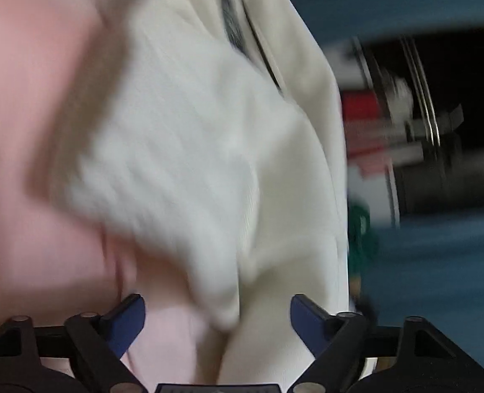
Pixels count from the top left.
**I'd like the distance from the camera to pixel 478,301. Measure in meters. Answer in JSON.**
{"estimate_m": 1.526}

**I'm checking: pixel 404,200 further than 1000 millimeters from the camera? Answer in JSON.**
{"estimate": true}

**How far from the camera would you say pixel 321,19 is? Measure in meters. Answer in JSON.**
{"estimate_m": 1.554}

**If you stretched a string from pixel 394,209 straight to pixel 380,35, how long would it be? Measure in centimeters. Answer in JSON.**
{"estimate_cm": 103.0}

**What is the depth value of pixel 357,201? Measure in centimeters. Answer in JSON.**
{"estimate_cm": 161.1}

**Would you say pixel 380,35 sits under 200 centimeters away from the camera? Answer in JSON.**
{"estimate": true}

